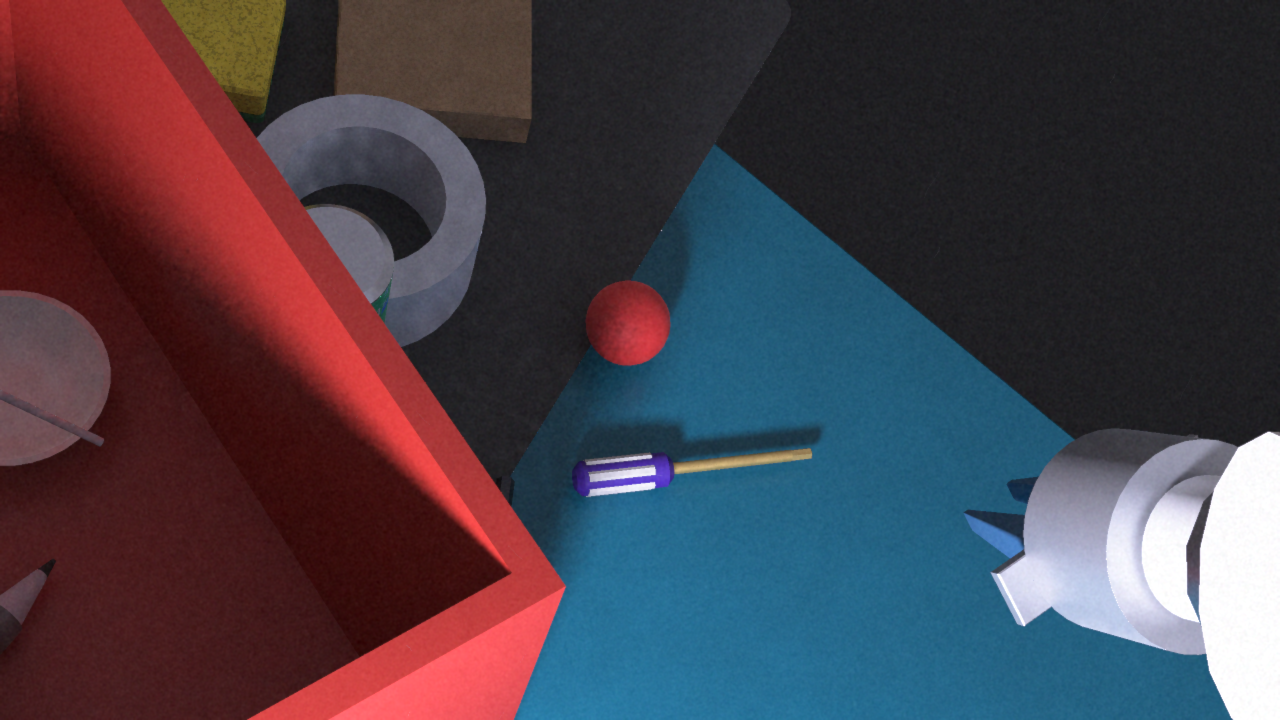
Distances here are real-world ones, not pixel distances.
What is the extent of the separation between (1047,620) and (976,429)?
10.1 centimetres

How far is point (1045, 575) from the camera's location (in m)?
0.804

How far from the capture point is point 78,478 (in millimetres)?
966

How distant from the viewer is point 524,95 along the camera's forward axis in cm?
109.0

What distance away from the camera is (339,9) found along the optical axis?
1099mm

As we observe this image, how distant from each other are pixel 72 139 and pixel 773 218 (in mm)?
346

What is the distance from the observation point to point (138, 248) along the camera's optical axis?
3.156 ft

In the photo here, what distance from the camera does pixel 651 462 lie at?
3.310ft

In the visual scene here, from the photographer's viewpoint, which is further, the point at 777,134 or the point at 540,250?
the point at 777,134

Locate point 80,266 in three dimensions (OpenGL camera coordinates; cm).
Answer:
(-25.7, 4.3, -101.8)

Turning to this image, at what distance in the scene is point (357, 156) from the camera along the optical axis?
1.052 m

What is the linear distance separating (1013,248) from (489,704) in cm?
132.9

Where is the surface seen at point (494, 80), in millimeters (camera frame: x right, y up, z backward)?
(-72, 138, -1091)

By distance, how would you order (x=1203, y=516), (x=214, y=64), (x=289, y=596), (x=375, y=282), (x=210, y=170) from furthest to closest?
(x=214, y=64)
(x=289, y=596)
(x=375, y=282)
(x=210, y=170)
(x=1203, y=516)

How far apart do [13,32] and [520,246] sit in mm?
255

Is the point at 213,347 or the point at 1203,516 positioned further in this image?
the point at 213,347

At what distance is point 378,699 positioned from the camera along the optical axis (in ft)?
2.369
